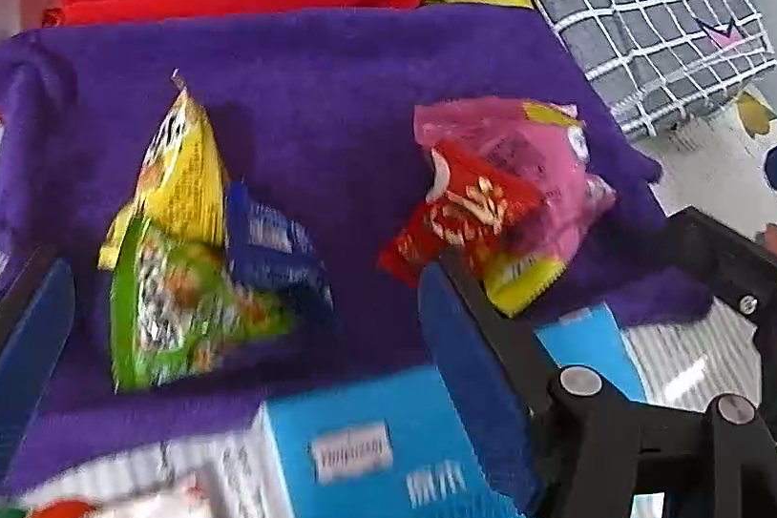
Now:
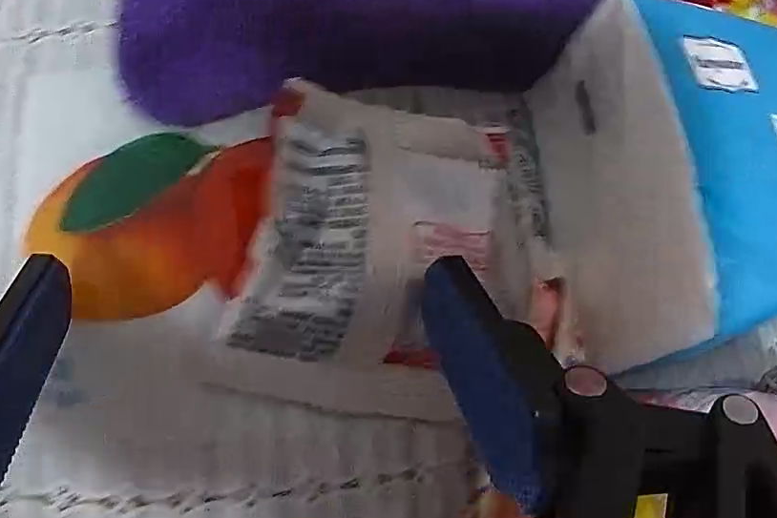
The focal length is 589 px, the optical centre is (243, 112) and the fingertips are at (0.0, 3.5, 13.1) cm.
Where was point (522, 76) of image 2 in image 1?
[239, 430]
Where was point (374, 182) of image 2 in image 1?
out of view
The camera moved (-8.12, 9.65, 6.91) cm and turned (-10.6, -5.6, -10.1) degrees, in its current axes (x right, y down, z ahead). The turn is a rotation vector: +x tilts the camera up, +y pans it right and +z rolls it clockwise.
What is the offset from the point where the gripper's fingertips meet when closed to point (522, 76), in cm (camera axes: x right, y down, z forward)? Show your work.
Match in image 1: (239, 430)
Lens distortion: too large to triangulate
Depth ≈ 15.8 cm
Right of the camera ≈ 8.2 cm
Down from the camera ≈ -1.0 cm
Offset = (right, down, depth) − fingertips = (8.2, -1.0, 15.8) − (0.0, 3.5, 13.1) = (8.2, -4.5, 2.7) cm
Is that point where the fingertips would close? no
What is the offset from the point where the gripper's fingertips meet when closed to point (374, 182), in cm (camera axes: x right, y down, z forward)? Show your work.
Match in image 1: out of view, so can't triangulate
Depth ≈ 13.9 cm
Right of the camera = (x − centre x) × depth ÷ focal length = (374 − 243) × 13.9 ÷ 589 = 3.1 cm
Down from the camera = (y − centre y) × depth ÷ focal length = (182 − 112) × 13.9 ÷ 589 = 1.7 cm
Offset = (right, down, depth) − fingertips = (3.1, 1.7, 13.9) − (0.0, 3.5, 13.1) = (3.1, -1.8, 0.8) cm
Is that point where the fingertips would close? maybe
